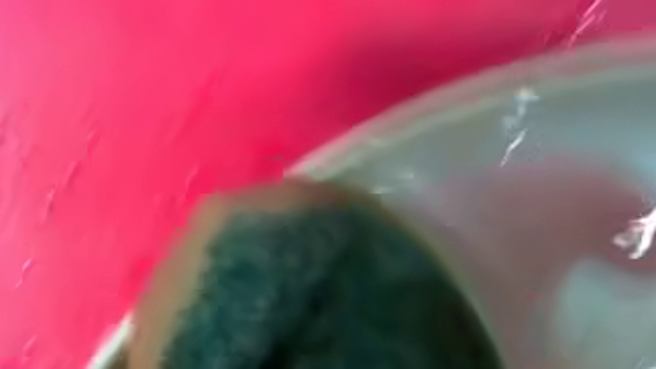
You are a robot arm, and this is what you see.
The green sponge near [310, 347] is how far from the camera? Give it in cm. Round it.
=> 8
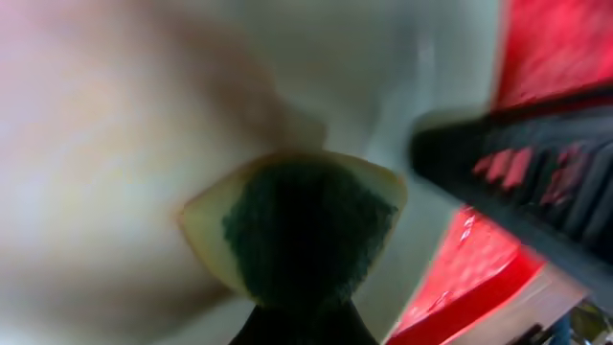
The sponge near [298, 225] is how far from the camera? Give it in cm. Round it.
=> 7
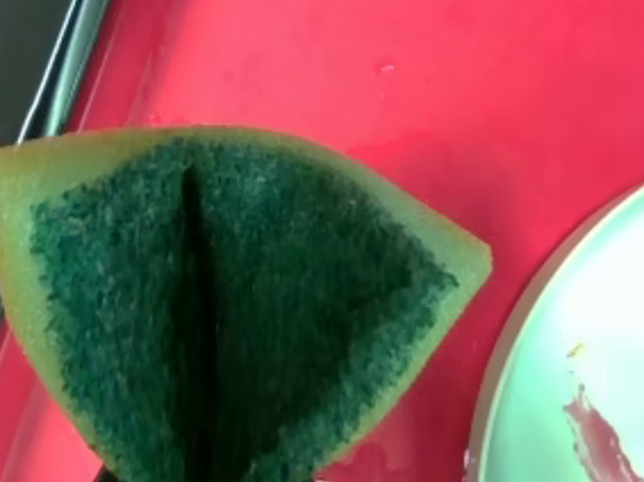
The folded sponge near [230, 296] is how far from the camera? Give it in cm. Round it.
=> 8
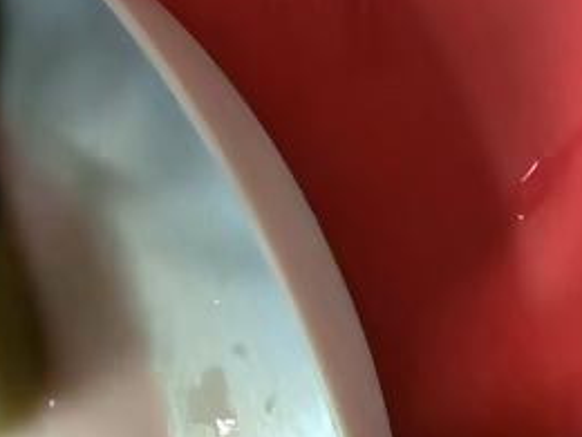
The surface at [142, 196] is how far from the camera? Give it in cm. Round it.
=> 11
